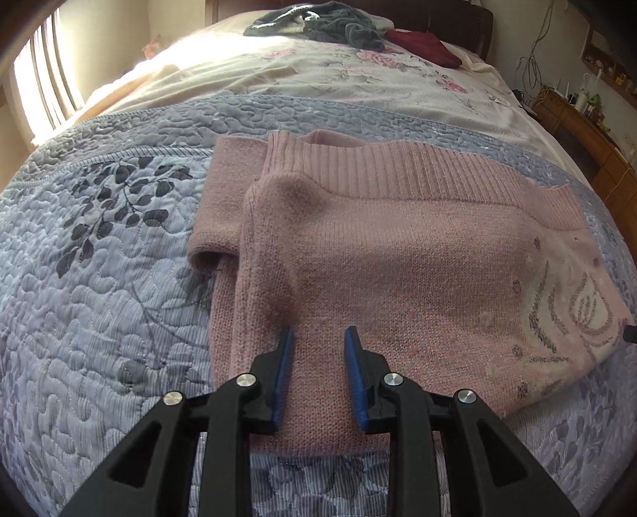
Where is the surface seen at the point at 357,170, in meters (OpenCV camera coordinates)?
(0.034, -0.077, 0.204)

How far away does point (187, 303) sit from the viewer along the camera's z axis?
14.2 cm

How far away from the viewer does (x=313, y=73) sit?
1.423 ft

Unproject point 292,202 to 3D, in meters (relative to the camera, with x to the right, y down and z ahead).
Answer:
(-0.017, -0.038, 0.163)

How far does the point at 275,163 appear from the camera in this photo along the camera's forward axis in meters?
0.197

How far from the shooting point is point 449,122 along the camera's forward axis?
1.209ft

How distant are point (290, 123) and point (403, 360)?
0.299 meters

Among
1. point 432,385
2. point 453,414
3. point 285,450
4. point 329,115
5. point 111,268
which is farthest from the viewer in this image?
point 329,115

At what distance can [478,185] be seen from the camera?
0.192 m

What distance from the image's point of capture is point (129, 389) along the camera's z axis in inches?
3.90

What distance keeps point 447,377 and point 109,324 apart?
0.724 feet

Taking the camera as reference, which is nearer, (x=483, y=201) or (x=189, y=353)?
(x=189, y=353)

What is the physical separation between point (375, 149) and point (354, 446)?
236 millimetres

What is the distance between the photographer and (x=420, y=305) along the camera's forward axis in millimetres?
144

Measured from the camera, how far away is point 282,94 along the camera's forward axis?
332mm

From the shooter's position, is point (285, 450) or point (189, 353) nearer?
point (285, 450)

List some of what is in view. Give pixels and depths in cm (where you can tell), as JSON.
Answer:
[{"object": "dark grey garment", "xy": [318, 26]}, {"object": "dark red cloth", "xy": [426, 47]}, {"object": "quilted blue-grey bedspread", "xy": [98, 318]}, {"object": "floral sheet", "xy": [318, 77], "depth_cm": 41.7}, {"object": "pink knit sweater", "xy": [398, 245], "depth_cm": 15.6}, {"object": "wooden side cabinet", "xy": [591, 130]}]

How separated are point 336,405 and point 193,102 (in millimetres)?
426
